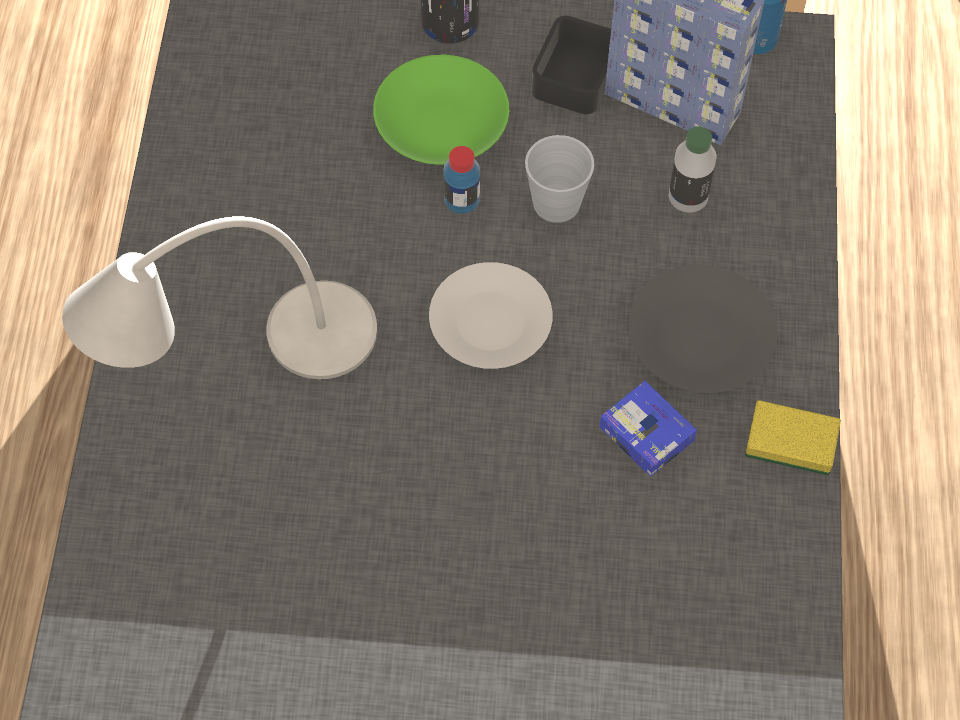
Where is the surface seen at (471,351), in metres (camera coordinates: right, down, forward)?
(-0.010, -0.010, 2.173)

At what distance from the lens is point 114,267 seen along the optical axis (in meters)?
1.89

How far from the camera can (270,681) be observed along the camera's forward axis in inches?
78.17

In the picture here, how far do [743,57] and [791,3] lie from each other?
662 millimetres

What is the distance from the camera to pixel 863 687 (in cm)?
265.7

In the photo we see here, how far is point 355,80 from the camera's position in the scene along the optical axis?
93.53 inches

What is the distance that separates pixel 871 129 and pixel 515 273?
1.14m

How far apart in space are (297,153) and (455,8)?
0.882 feet

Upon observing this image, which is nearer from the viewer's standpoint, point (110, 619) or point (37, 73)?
point (110, 619)

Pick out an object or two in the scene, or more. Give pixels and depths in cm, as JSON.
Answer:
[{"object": "bottle", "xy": [693, 171], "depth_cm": 220.6}]

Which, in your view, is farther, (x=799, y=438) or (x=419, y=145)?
(x=419, y=145)

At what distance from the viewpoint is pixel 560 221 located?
2.27 meters

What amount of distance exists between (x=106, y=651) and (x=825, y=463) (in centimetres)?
81.3

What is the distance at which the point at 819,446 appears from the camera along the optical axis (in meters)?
2.10

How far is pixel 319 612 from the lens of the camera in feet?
6.64

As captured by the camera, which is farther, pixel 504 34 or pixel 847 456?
pixel 847 456

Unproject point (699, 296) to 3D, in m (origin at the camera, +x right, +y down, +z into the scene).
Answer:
(0.260, -0.075, 2.216)

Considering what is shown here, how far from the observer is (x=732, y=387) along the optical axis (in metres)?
2.14
